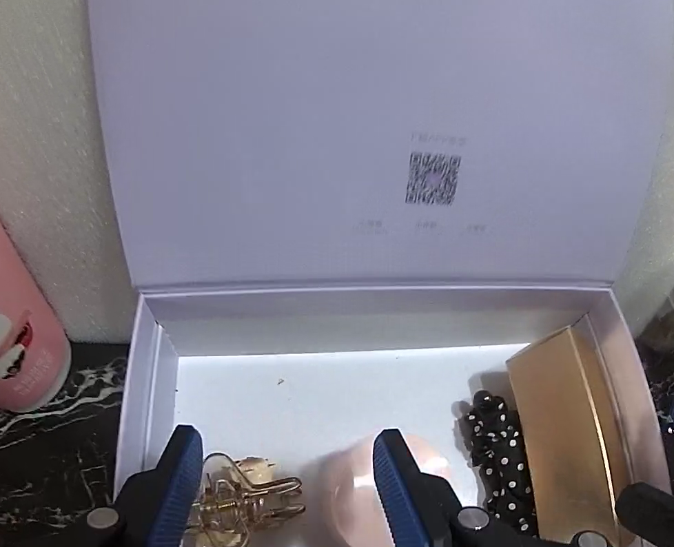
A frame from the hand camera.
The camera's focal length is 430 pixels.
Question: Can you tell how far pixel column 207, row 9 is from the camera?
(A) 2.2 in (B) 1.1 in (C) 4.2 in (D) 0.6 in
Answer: (C)

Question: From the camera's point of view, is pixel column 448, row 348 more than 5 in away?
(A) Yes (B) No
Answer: (A)

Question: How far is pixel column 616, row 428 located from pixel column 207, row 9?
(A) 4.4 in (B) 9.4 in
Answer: (B)

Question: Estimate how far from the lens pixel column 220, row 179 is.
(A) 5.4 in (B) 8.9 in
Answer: (A)

